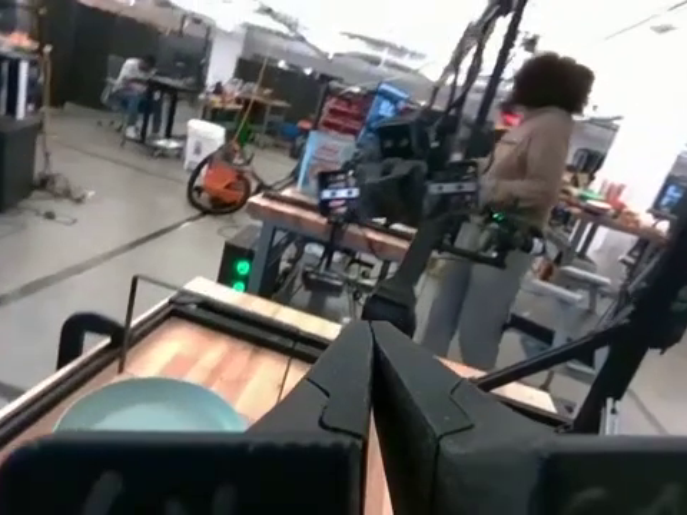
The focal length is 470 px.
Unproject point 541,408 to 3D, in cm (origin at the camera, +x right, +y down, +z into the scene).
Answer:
(35.1, 26.8, 82.5)

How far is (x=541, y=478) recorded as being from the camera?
0.038 m

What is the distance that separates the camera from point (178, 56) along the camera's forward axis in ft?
16.408

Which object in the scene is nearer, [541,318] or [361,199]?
[361,199]

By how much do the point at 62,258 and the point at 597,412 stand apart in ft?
9.446

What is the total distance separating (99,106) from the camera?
5.319 m

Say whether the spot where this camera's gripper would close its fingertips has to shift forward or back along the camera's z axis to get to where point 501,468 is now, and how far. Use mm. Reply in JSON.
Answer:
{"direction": "back", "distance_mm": 65}

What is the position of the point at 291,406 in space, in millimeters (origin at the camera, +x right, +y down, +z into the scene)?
(-7, 21, 65)

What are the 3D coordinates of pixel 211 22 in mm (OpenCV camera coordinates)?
(-1396, -2476, 4834)

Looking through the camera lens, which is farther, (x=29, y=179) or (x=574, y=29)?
(x=574, y=29)

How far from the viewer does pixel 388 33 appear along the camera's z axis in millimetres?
4537

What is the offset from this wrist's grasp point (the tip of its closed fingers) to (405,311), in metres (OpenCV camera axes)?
(0.091, 0.066, 0.633)

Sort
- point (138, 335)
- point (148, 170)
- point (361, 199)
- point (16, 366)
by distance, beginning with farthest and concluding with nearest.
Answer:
point (148, 170) > point (16, 366) > point (138, 335) > point (361, 199)

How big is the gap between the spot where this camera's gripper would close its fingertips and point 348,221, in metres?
0.450

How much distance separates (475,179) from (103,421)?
1.528 feet

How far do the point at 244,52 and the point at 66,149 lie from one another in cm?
213.3

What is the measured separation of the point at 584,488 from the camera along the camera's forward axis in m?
0.036

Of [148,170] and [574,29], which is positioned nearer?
[574,29]

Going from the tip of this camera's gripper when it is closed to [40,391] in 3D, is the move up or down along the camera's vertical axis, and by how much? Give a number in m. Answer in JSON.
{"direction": "down", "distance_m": 0.139}

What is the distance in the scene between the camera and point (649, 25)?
403.1 cm

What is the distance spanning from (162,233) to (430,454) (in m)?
3.719

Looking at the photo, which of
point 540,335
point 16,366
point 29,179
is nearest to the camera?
point 16,366

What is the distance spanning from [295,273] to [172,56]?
3.577 m

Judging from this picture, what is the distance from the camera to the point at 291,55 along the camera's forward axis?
4777 mm

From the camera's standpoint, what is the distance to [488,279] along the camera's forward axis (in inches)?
73.78

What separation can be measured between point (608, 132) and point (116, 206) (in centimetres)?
440.8

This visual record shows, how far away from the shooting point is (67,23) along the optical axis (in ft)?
16.257
